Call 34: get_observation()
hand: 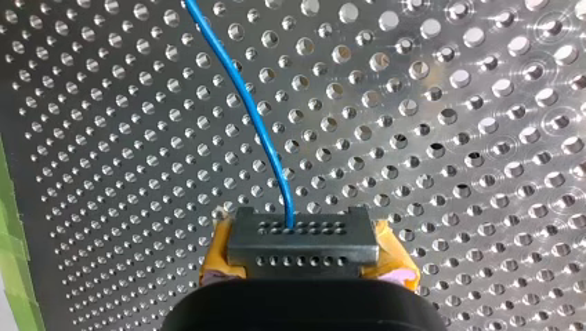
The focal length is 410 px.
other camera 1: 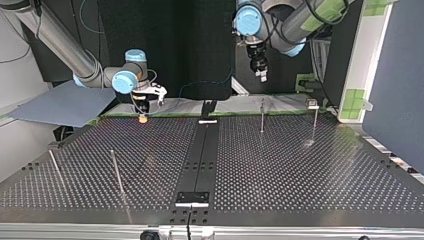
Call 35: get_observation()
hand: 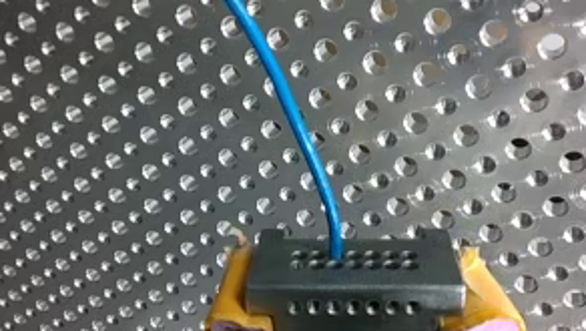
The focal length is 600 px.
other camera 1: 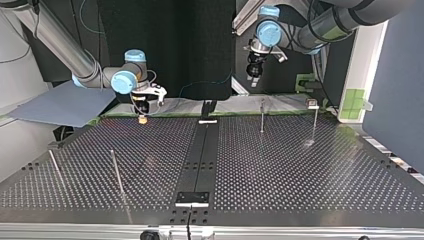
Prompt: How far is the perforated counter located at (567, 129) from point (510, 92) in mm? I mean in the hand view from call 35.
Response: 24mm.

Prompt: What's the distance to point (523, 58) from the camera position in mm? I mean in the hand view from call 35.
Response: 208mm.

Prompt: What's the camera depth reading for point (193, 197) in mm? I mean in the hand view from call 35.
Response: 295mm.

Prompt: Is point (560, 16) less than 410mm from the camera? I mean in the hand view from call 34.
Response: Yes.

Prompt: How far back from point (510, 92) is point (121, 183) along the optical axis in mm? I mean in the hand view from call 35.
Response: 94mm.

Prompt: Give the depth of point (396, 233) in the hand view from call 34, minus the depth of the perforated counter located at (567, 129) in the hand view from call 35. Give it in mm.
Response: 46mm.

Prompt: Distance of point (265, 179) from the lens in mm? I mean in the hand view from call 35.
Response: 274mm.

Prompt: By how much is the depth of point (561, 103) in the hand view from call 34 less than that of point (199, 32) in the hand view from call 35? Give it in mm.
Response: 57mm.

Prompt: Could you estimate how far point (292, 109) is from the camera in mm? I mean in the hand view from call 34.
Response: 241mm.

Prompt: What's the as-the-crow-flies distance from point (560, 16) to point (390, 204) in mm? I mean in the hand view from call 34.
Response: 125mm.

